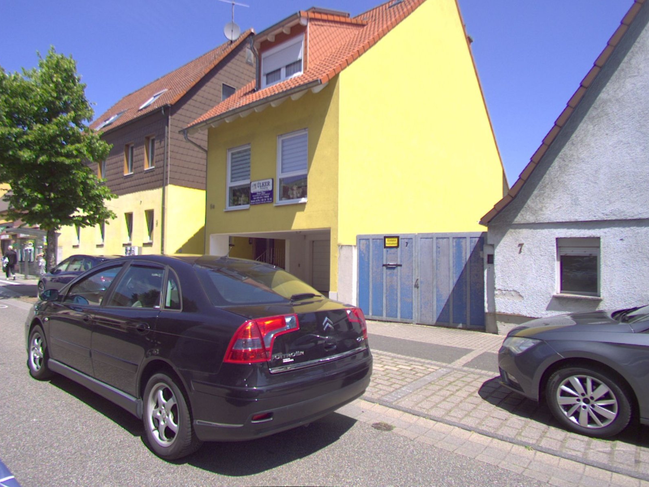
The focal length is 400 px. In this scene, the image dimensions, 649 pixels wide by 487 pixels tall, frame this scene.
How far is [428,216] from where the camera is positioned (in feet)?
47.0

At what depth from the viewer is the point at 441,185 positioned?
1528cm

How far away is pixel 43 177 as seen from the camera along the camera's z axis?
1236cm

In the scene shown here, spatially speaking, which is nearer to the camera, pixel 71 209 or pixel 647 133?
pixel 647 133

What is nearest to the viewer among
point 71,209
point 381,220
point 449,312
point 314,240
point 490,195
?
point 449,312

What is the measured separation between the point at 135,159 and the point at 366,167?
35.3 ft

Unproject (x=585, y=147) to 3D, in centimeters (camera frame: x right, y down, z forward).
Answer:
(452, -162, 739)

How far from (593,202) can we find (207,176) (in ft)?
35.2

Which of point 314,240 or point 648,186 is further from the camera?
point 314,240

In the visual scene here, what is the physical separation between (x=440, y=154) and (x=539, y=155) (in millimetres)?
7816

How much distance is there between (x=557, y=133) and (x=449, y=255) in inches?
118

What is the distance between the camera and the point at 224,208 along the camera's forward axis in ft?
42.5

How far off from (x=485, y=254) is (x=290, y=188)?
5807 millimetres

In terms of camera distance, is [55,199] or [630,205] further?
[55,199]

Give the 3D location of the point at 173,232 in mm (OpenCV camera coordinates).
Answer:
(-5857, -412, 15265)

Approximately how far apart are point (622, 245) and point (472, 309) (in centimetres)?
281

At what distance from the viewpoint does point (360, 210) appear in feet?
35.9

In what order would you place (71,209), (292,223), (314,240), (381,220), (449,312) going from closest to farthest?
(449,312) < (292,223) < (381,220) < (71,209) < (314,240)

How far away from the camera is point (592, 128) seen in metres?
7.34

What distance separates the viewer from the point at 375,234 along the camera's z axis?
11534 mm

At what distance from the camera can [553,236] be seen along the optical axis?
767cm

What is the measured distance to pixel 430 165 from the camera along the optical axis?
14608 millimetres

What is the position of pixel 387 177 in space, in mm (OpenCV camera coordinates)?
(1824, -1875, 12095)
